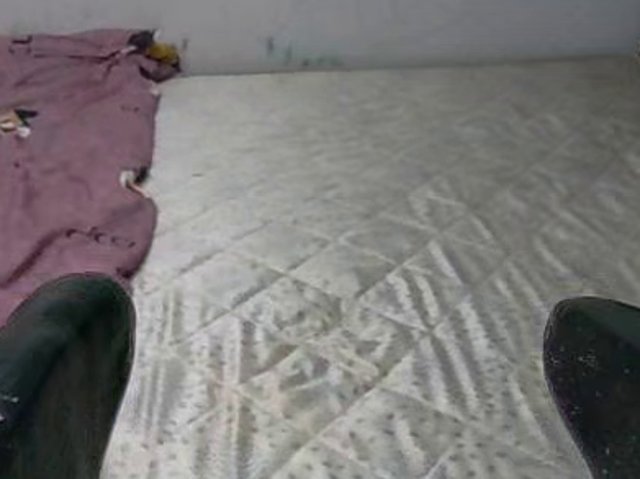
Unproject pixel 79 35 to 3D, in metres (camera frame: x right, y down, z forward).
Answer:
(-0.478, -0.404, 1.324)

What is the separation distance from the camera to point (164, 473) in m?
0.525

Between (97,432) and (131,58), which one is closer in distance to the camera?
(97,432)

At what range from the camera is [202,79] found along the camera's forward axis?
1.372 m

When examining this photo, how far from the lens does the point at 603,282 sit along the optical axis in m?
0.764

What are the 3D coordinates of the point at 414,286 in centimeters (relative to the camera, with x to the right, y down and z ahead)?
(10.6, 5.5, 75.1)

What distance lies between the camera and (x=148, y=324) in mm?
688

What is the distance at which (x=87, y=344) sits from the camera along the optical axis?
8.2 cm

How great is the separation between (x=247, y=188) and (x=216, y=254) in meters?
0.171

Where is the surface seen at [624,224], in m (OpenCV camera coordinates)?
(0.396, -0.018, 0.882)

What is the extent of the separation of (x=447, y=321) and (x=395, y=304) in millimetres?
59

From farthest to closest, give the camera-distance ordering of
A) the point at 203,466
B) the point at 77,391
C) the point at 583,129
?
1. the point at 583,129
2. the point at 203,466
3. the point at 77,391

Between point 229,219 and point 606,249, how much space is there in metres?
0.474

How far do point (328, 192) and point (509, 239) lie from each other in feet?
0.844

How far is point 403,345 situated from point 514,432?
0.464 ft

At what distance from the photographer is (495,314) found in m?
0.708

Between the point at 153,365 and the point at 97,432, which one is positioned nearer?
the point at 97,432

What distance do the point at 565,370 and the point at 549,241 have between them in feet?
2.576

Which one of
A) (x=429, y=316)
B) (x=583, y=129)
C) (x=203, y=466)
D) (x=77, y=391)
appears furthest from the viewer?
(x=583, y=129)

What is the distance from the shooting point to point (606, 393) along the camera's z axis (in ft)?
0.277

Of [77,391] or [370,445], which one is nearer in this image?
[77,391]

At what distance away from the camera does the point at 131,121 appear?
111.7cm

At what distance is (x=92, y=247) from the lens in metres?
0.777
